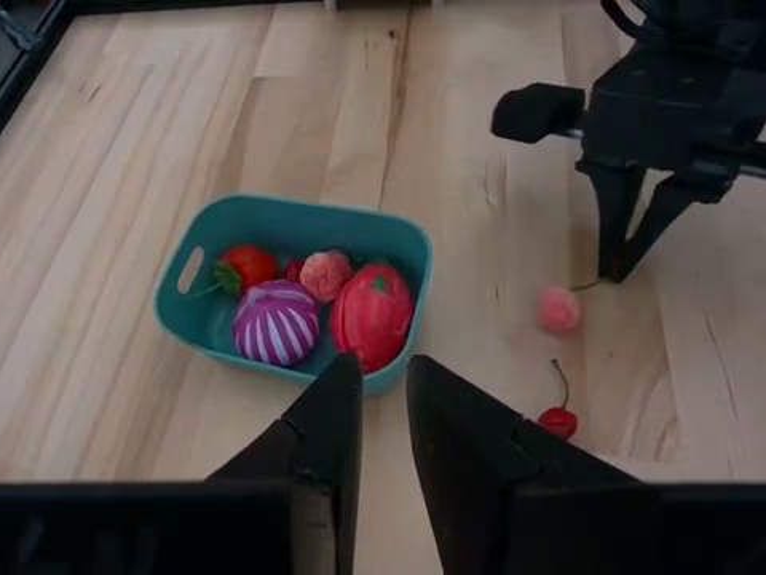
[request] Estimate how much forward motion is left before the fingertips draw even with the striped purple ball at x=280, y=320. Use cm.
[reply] 18.6 cm
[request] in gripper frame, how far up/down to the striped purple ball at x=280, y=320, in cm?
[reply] down: 6.4 cm
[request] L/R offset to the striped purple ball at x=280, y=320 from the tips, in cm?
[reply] left: 4.4 cm
